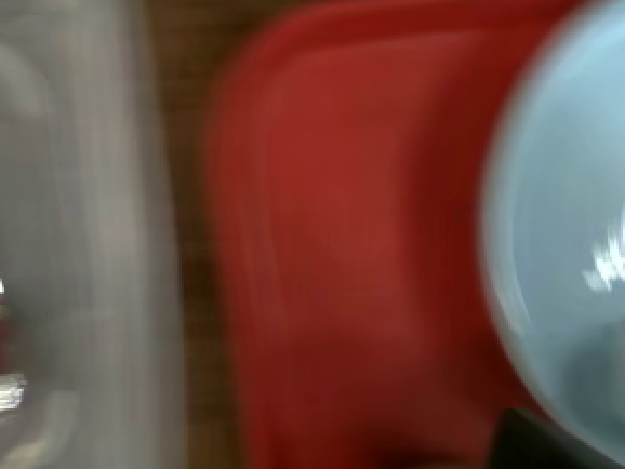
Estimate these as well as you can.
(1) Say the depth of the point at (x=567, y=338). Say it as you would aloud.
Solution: Twenty-eight centimetres.
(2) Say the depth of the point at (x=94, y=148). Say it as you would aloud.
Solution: Twenty-two centimetres.
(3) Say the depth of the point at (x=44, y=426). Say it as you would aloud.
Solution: Twenty-three centimetres.
